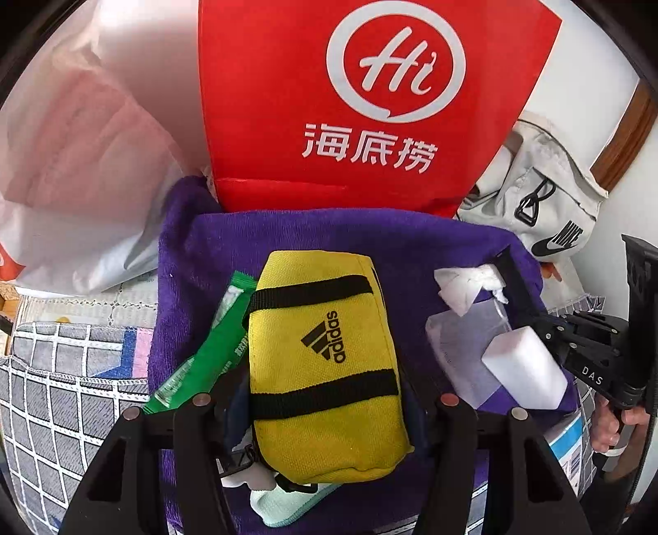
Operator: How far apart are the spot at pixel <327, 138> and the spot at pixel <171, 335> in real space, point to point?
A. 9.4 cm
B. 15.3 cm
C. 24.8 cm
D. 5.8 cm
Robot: B.
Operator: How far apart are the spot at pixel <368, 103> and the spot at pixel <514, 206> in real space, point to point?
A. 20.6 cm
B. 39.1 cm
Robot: A.
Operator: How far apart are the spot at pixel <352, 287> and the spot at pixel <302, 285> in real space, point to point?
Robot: 2.3 cm
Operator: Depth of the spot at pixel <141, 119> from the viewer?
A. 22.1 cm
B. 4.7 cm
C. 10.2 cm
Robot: C.
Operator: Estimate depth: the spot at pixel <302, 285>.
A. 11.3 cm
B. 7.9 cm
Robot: A.
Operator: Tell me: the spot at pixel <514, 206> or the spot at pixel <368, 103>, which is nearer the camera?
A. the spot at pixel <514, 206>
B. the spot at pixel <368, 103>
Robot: B.
